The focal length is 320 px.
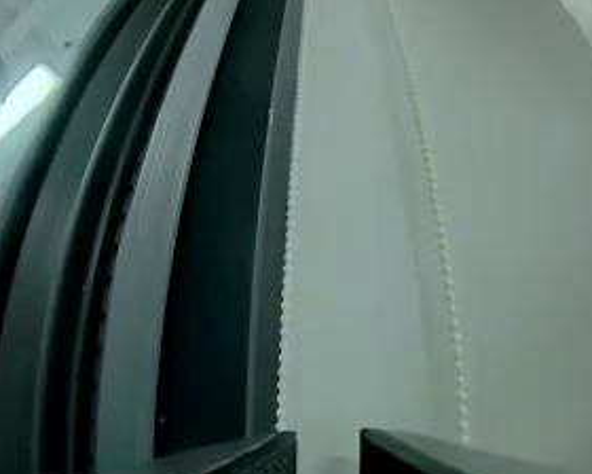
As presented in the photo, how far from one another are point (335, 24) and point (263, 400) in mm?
316

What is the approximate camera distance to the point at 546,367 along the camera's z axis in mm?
116

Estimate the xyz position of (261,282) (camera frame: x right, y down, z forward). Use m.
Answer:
(-0.017, 0.022, 0.156)

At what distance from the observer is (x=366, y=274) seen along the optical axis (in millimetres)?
154

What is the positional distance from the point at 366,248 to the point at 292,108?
0.422ft

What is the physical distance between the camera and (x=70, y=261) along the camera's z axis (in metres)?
0.13

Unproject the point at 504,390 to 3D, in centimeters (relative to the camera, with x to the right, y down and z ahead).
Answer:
(9.6, 7.0, 11.9)

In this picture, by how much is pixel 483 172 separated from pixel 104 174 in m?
0.19

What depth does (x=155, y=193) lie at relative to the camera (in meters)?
0.15

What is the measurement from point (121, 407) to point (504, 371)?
16.8 cm

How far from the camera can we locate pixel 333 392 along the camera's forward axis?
0.457 feet

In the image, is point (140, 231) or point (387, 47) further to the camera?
point (387, 47)

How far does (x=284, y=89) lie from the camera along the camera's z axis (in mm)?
220

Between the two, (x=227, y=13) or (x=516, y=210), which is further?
(x=227, y=13)

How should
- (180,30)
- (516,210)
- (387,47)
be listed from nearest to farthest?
(516,210) → (180,30) → (387,47)

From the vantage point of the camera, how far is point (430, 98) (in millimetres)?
187

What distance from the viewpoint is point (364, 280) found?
6.05 inches

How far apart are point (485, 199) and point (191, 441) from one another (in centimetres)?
19.1

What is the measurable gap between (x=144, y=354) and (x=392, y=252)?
4.88 inches

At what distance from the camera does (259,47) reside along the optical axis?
22.9 cm

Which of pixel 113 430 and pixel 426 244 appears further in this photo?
pixel 426 244

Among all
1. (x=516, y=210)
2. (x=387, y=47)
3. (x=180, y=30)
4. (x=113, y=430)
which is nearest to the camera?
(x=113, y=430)

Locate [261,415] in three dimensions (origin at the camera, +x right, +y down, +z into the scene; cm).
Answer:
(-1.8, 8.4, 13.7)
